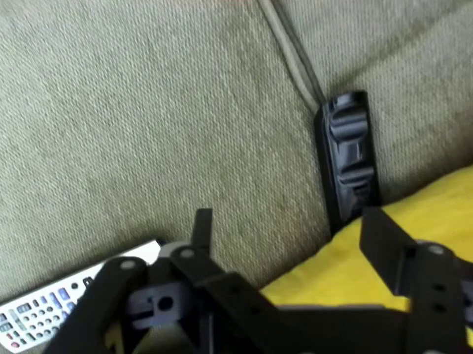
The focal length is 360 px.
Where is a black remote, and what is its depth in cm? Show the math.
Position in the image: (349, 157)
Opposite edges: (337, 95), (355, 217)
Apparent size = sqrt((355 - 337)^2 + (217 - 95)^2) = 123 px
Actual size: about 10.3 cm
Depth = focal length * actual size / apparent size = 360 * 10.3 / 123 = 30.1 cm
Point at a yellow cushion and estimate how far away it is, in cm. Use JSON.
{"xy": [472, 207], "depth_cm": 25.2}
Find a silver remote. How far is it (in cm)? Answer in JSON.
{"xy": [39, 312], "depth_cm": 33.3}
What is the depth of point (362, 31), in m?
0.284
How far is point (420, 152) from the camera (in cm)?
30.0
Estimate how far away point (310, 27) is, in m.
0.286
